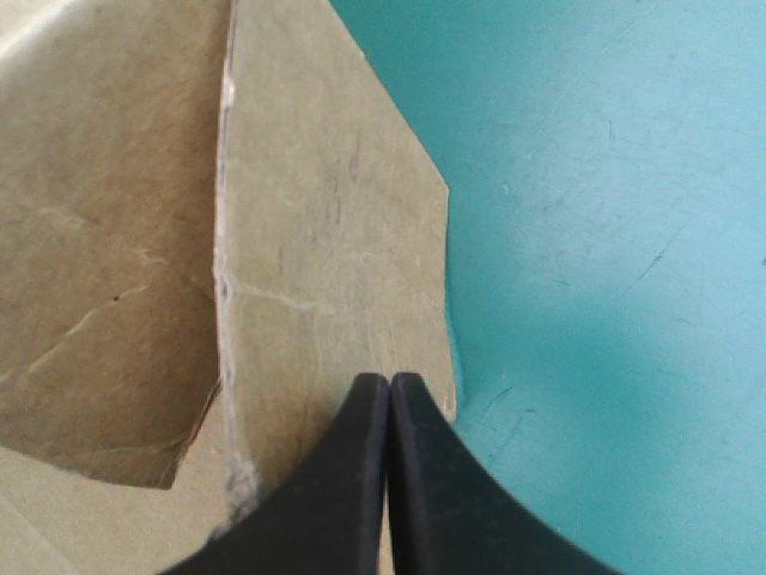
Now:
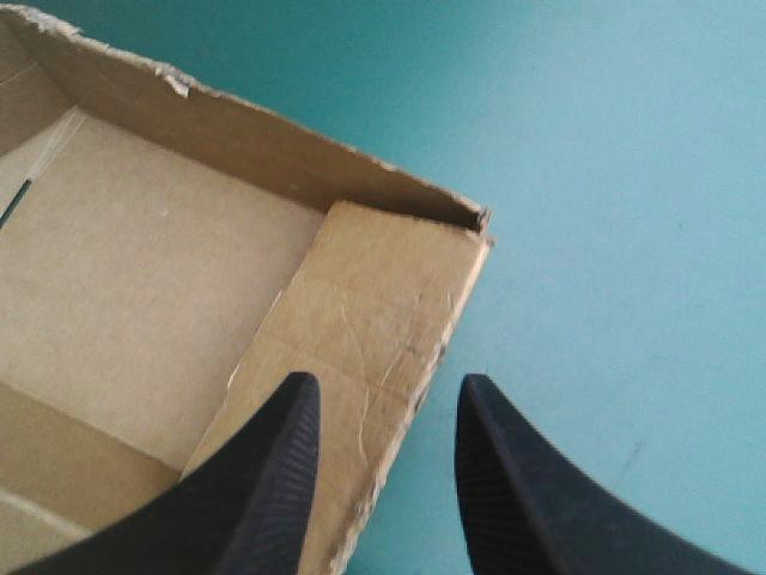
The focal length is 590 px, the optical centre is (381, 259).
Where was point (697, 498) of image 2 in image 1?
out of view
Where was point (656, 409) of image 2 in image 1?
out of view
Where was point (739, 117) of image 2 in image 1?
out of view
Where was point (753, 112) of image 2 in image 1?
out of view
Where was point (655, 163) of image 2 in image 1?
out of view
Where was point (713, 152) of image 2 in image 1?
out of view
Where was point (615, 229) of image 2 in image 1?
out of view
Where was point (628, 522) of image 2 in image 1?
on the gripper
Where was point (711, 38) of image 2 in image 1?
out of view
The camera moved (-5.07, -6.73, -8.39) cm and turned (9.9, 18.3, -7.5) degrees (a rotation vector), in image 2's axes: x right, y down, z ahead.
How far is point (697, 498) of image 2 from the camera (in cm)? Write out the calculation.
Same point in image 1: out of view, so can't triangulate
Depth by eye ≈ 33.8 cm
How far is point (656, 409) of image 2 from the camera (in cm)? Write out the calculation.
Same point in image 1: out of view, so can't triangulate
Depth by eye ≈ 35.0 cm
